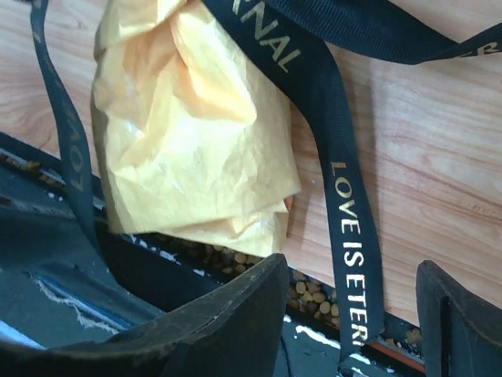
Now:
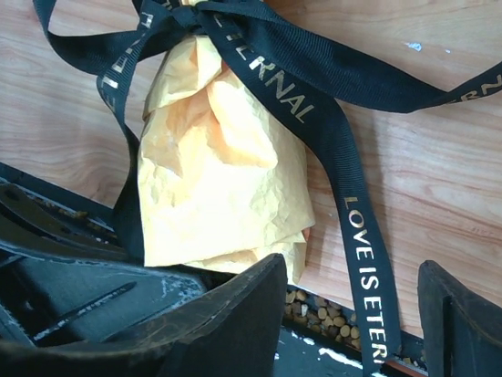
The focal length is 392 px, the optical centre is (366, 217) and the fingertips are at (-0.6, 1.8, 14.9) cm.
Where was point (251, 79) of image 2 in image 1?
[224, 12]
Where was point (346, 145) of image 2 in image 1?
[337, 103]
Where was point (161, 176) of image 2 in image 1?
[120, 129]
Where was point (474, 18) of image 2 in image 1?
out of view
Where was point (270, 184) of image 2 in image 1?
[247, 144]
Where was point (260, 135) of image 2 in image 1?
[235, 83]
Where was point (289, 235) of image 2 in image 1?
[270, 203]
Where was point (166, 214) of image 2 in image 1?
[128, 175]
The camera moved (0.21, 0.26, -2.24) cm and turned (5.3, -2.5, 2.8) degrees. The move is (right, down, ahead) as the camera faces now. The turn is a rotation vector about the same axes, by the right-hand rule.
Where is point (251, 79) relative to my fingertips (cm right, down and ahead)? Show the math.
Same point in image 1: (224, 12)
Lens distortion: small, but the point shifts too little to triangulate reliably
Depth by eye: about 15.6 cm
Right of the camera = (x - centre x) * depth / focal length = (251 - 366) * 15.6 / 392 = -4.6 cm
Down from the camera = (y - centre y) * depth / focal length = (79 - 217) * 15.6 / 392 = -5.5 cm
Offset = (right, down, depth) - fingertips = (-4.6, -5.5, 15.6) - (-0.6, 1.8, 14.9) = (-4.0, -7.3, 0.7) cm
Between the fingers? no
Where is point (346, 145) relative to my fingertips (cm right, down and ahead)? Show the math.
Same point in image 1: (337, 103)
Lens distortion: small
With the camera's turn undone = (337, 103) rotated by (-5.3, 2.5, -2.8) degrees = (350, 143)
Disparity in x = 350 - 346 = 4 px, too small to triangulate
Depth by eye: about 18.7 cm
Right of the camera = (x - centre x) * depth / focal length = (346 - 366) * 18.7 / 392 = -1.0 cm
Down from the camera = (y - centre y) * depth / focal length = (145 - 217) * 18.7 / 392 = -3.4 cm
Offset = (right, down, depth) - fingertips = (-1.0, -3.4, 18.7) - (-0.6, 1.8, 14.9) = (-0.4, -5.2, 3.8) cm
Between the fingers? no
